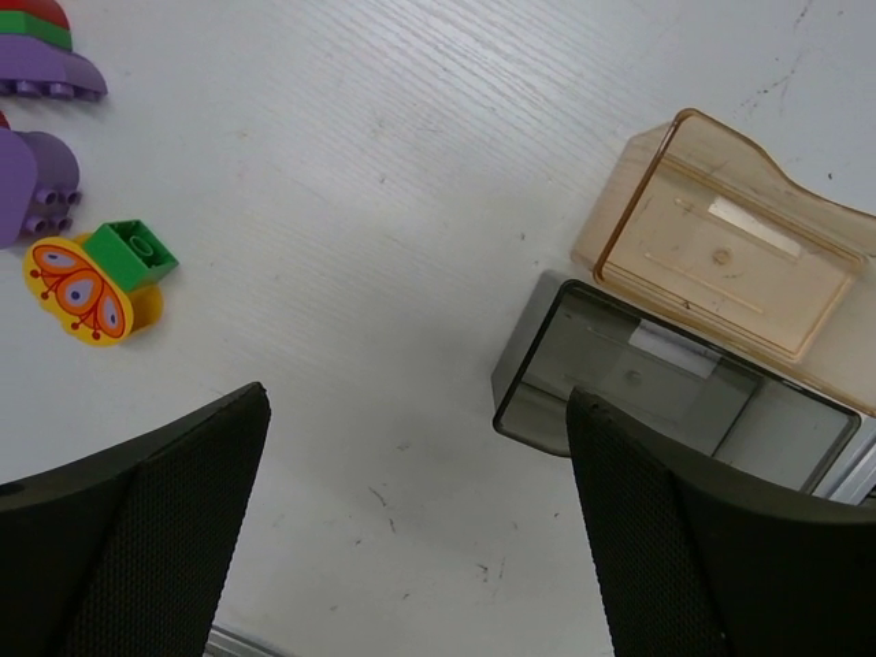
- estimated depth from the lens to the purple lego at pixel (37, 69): 25 cm
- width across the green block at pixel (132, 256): 4 cm
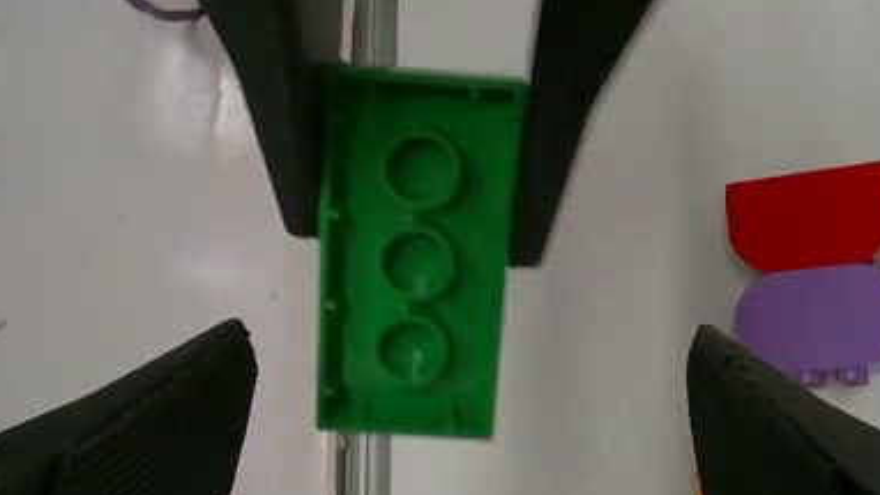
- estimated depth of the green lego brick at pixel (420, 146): 15 cm
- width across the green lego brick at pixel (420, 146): 3 cm
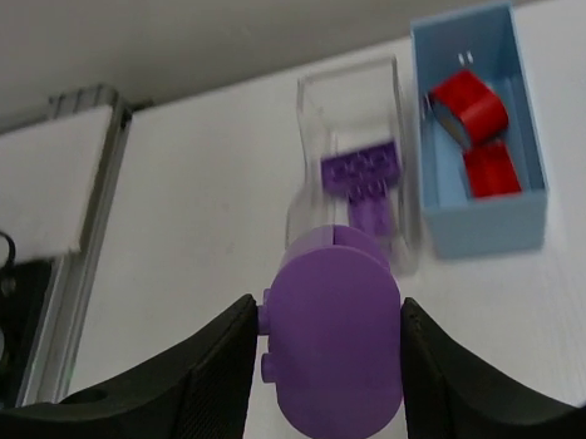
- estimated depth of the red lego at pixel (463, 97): 36 cm
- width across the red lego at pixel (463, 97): 5 cm
